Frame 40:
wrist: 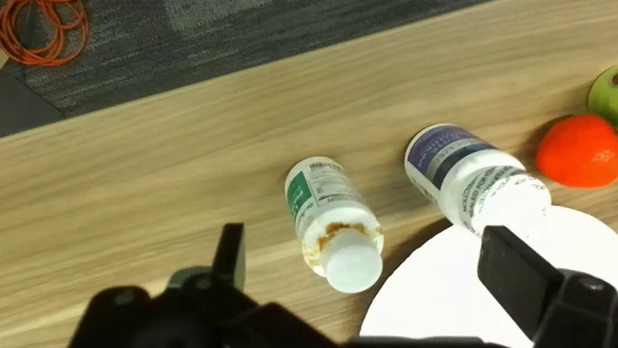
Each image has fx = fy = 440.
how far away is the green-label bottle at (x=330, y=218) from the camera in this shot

The distance from the camera to the green-label bottle at (x=330, y=218) comes out to 215 mm.

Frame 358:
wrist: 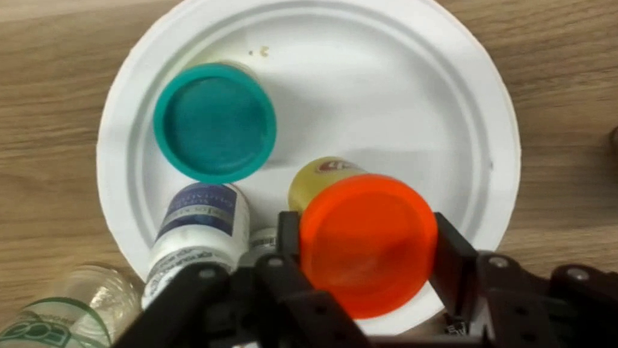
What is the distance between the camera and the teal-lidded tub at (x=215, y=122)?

Relative to the camera, the teal-lidded tub at (x=215, y=122) sits at a depth of 183 mm.

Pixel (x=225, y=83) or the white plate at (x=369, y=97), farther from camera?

Between pixel (x=225, y=83) and the white plate at (x=369, y=97), the more distant from the lens is the white plate at (x=369, y=97).

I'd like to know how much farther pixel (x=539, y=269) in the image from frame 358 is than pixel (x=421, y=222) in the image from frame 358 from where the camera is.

Measured from the camera, pixel (x=539, y=269) in the image from frame 358 sits behind pixel (x=421, y=222) in the image from frame 358 by 129 mm.

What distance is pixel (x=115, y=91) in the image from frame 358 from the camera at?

The camera is separated from pixel (x=115, y=91) in the image from frame 358 by 206 mm.

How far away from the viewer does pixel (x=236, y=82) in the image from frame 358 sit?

Pixel (x=236, y=82) in the image from frame 358 lies at roughly 174 mm from the camera.

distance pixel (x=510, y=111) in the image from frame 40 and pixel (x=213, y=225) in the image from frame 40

Pixel (x=213, y=225) in the image from frame 40 lies at a distance from pixel (x=510, y=111) in the image from frame 40 of about 205 mm.

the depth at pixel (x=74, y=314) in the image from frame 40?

Pixel (x=74, y=314) in the image from frame 40 lies at roughly 295 mm from the camera.

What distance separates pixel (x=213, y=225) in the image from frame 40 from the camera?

Along the camera's viewing axis, pixel (x=213, y=225) in the image from frame 40 is 287 mm out.

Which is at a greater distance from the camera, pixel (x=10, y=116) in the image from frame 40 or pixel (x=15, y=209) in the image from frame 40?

Comparing how far pixel (x=10, y=116) in the image from frame 40 and pixel (x=15, y=209) in the image from frame 40 are from the camera, the farther is pixel (x=10, y=116) in the image from frame 40.

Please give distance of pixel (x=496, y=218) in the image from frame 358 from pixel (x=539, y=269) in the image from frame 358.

The vector from pixel (x=496, y=218) in the image from frame 358 to pixel (x=539, y=269) in the image from frame 358 has a length of 69 mm.

